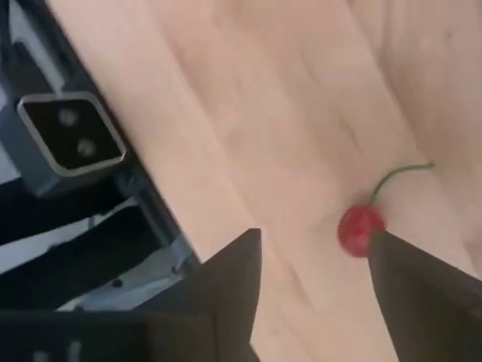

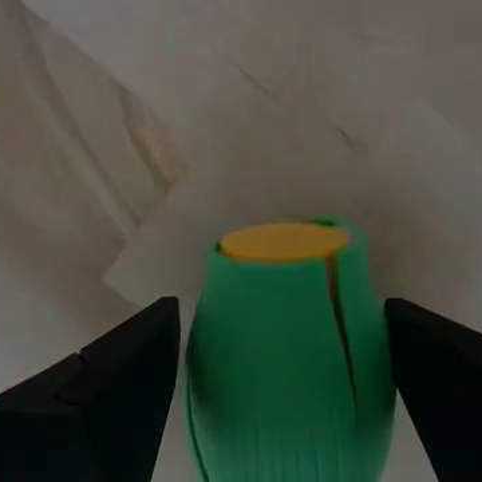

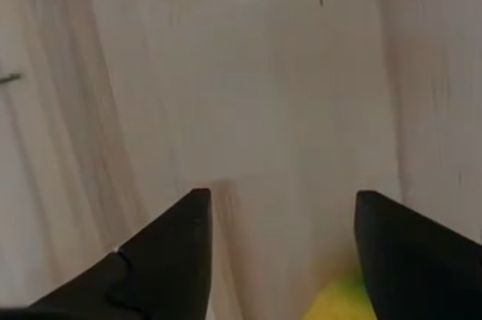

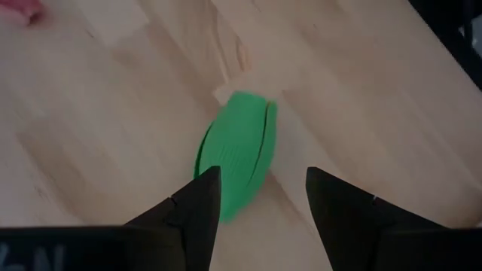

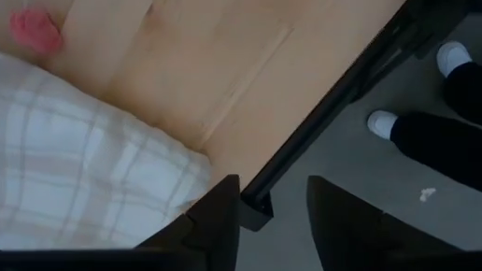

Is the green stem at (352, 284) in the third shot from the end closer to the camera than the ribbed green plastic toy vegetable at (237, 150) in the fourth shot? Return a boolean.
False

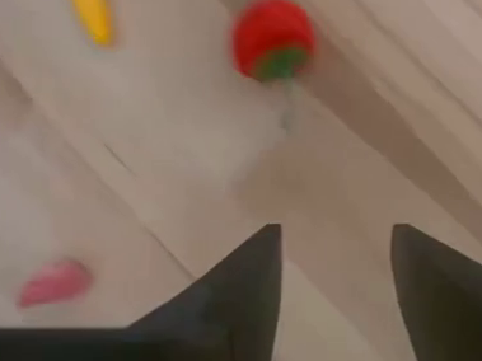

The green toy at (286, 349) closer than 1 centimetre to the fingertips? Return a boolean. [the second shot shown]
False

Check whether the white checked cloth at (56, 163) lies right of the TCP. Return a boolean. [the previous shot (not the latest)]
False

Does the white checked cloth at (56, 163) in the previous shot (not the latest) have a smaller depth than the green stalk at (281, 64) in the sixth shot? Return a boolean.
False

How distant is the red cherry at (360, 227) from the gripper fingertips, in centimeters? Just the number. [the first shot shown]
5.8

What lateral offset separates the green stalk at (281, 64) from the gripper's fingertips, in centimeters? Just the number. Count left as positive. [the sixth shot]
2.0

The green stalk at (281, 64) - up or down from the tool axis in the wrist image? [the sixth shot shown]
up

